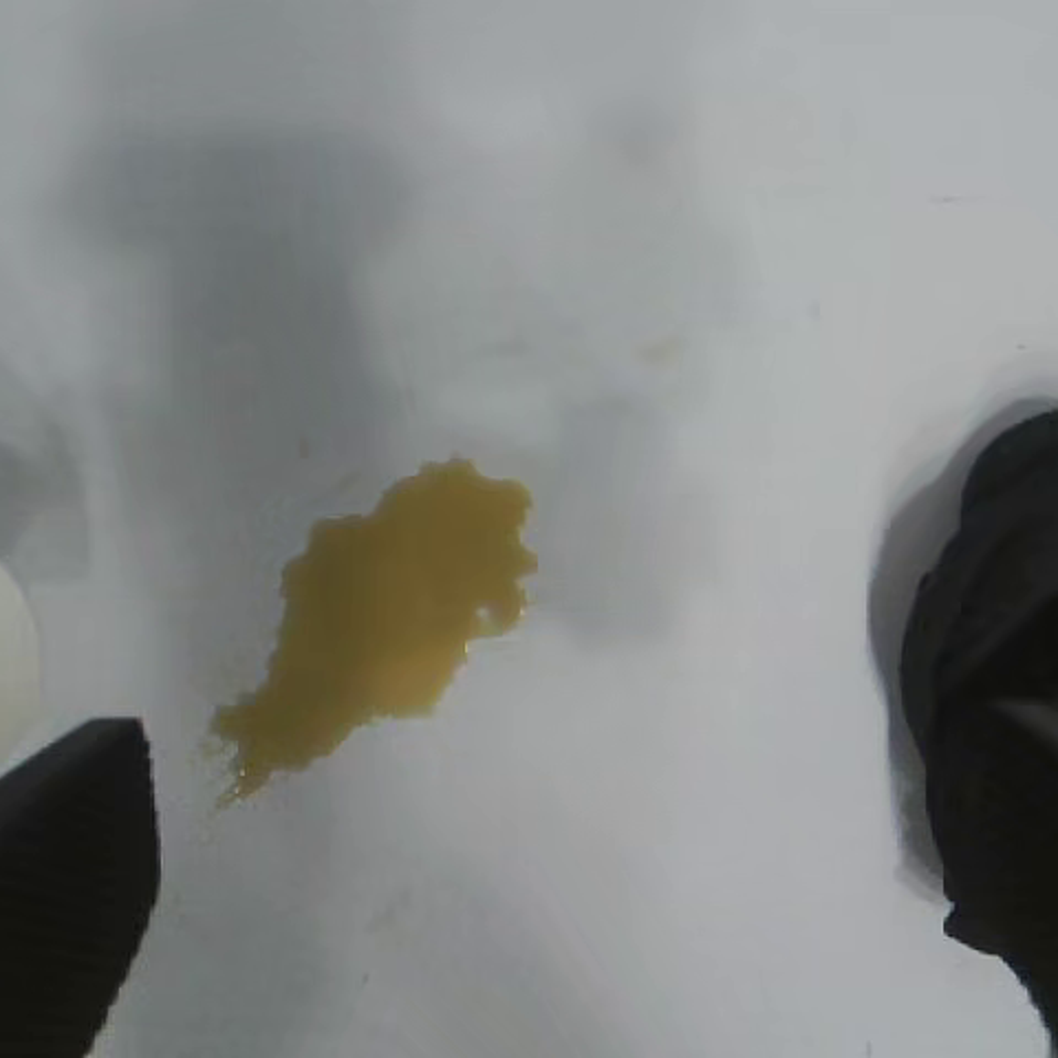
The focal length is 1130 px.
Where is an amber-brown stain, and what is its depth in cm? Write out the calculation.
Location: (393, 585)
Endpoints: (314, 527), (414, 714)
Span in the image = √((414 − 314)² + (714 − 527)²) = 212 px
Physical span ≈ 5.8 cm
Distance from the camera = focal length × physical span / span in the image = 1130 × 5.8 / 212 = 30.9 cm
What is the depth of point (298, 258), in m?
0.317
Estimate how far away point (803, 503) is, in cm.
27.5
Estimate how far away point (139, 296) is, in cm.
33.0
